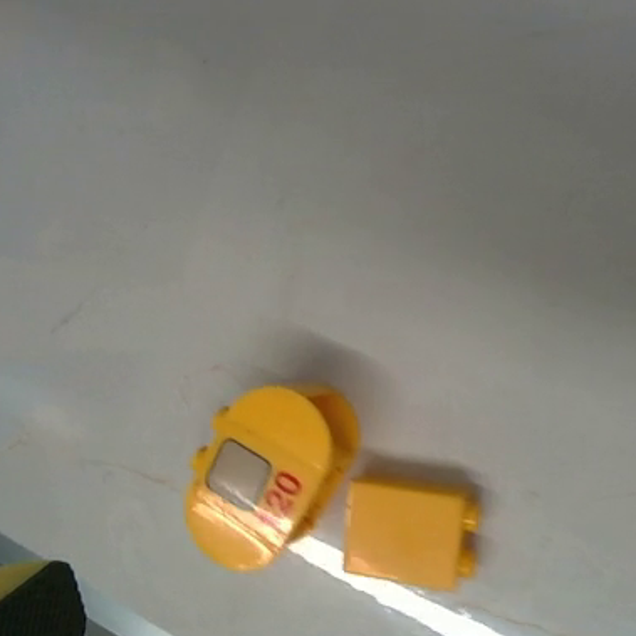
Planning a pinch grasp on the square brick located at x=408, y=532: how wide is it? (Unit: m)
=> 0.038
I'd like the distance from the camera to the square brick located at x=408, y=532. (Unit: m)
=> 0.212
